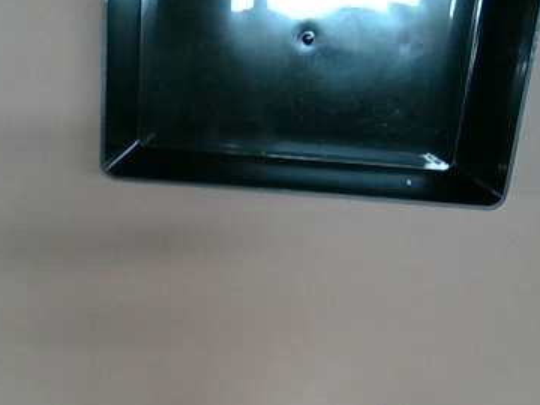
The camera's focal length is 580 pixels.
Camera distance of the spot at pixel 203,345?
Around 604mm.
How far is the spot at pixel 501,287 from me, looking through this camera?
Depth: 591mm.
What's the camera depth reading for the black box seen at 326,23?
Somewhere near 522mm.
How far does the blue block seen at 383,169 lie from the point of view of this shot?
There isn't a blue block in this view.
